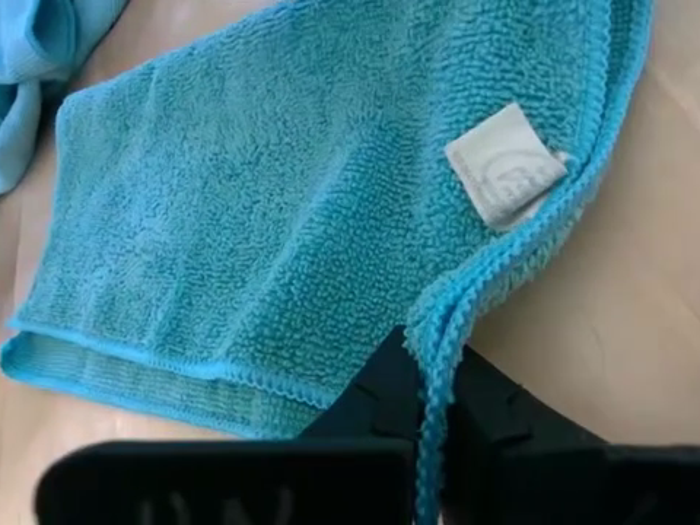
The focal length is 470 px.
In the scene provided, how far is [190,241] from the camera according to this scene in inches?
6.72

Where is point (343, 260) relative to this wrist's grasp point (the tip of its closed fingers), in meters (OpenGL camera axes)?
(-0.019, 0.021, -0.016)

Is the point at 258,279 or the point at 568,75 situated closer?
the point at 568,75

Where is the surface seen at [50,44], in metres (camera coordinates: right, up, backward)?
(-0.190, 0.139, -0.312)

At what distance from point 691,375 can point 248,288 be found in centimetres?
11.6

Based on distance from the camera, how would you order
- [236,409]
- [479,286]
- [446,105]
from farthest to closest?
[236,409] > [446,105] > [479,286]

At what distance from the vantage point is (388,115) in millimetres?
133

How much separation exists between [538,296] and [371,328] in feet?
0.13

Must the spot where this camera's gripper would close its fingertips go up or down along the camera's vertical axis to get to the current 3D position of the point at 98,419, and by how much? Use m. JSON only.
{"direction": "down", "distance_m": 0.043}

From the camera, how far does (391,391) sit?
0.230 ft

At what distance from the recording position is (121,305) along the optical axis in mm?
184

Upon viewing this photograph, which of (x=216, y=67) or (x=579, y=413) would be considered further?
(x=216, y=67)

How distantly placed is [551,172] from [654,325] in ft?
0.12

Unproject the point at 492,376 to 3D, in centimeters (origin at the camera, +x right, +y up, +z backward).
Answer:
(2.3, -1.9, -7.5)

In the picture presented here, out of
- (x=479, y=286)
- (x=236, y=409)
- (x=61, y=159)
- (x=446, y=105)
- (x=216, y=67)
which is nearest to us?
(x=479, y=286)

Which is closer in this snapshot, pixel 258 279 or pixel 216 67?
pixel 258 279

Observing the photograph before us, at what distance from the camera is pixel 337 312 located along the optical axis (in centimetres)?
12.2

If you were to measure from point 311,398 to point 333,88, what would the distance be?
0.09 m

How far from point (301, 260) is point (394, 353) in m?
0.05

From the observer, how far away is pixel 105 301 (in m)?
0.19

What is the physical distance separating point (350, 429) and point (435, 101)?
93 millimetres

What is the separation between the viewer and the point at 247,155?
0.16 metres

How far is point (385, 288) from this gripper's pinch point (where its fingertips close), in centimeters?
1.9

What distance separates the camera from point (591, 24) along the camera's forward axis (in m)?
0.10

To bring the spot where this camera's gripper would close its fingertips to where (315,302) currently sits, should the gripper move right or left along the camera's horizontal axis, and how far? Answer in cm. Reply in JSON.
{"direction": "left", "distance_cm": 2.6}

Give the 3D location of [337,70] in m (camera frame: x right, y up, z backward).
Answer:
(-0.004, 0.060, -0.147)

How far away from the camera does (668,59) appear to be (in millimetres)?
101
